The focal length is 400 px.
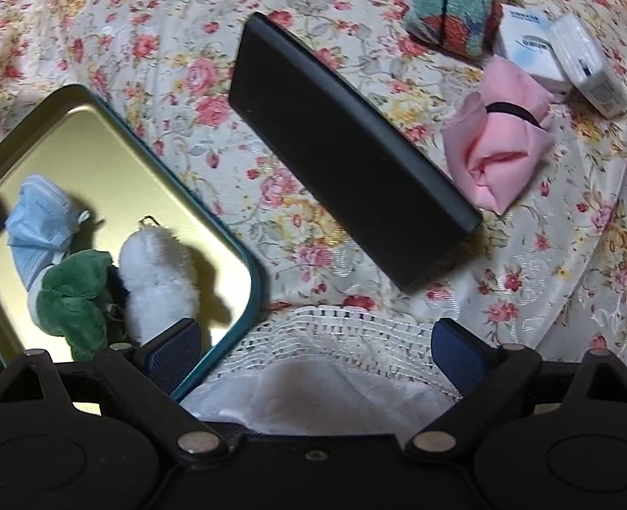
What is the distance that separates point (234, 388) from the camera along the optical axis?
0.207 metres

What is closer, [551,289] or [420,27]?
[551,289]

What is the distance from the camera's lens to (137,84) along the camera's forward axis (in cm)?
27.5

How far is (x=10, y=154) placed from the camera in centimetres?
29.8

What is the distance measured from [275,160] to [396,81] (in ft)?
0.304

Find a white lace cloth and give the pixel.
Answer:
(342, 332)

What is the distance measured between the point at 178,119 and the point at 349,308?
0.170m

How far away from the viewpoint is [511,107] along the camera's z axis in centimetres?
18.5

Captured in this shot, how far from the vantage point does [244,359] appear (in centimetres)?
23.2

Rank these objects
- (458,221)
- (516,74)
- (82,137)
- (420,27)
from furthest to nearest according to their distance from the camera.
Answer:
(82,137) → (420,27) → (516,74) → (458,221)

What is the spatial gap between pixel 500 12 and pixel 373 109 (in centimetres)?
14.7

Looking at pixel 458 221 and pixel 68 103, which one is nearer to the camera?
pixel 458 221

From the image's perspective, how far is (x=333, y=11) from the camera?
25.8 cm

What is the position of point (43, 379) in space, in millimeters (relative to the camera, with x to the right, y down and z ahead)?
(-59, 28, 70)

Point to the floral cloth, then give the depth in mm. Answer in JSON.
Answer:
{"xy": [153, 15], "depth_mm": 271}

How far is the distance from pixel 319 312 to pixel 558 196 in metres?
0.164

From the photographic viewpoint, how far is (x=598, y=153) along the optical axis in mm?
214

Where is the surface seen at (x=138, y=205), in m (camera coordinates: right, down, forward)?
(-0.136, -0.037, 0.289)

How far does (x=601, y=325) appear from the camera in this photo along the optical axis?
198 mm
